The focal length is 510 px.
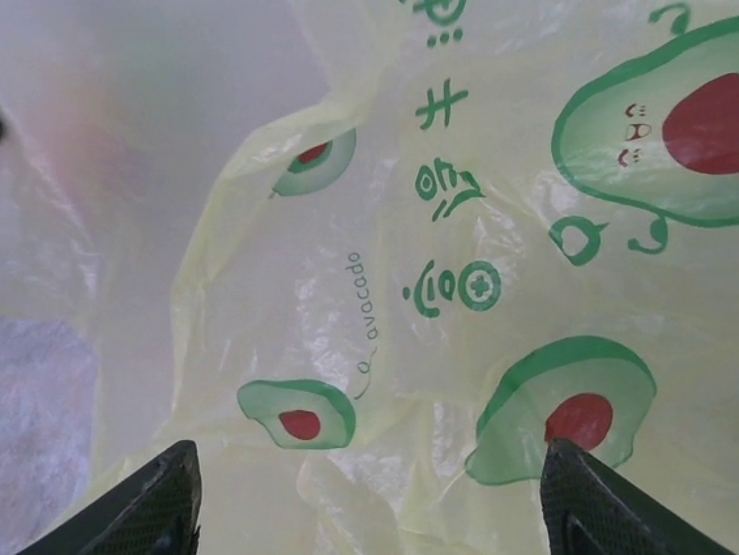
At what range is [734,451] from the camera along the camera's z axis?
15.8 cm

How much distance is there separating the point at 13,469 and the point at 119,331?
15.0 cm

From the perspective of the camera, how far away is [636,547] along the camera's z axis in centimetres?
6.4

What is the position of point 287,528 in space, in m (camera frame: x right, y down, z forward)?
(-0.039, 0.119, 0.240)

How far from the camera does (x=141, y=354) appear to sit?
0.366 metres

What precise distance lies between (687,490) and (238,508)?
0.648 feet

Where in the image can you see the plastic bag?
(462,227)

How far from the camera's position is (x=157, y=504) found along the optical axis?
79 mm

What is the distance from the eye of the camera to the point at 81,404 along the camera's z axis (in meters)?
0.387

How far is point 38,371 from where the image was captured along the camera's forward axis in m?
0.449

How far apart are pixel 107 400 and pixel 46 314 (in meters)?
0.175

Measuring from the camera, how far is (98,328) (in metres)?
0.417

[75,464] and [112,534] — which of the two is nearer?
[112,534]

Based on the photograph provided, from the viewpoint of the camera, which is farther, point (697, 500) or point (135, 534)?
point (697, 500)

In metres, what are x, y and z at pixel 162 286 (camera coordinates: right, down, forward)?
(-0.156, 0.007, 0.382)

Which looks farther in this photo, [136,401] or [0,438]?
[0,438]

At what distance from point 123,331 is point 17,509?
6.24 inches

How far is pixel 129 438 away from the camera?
336mm
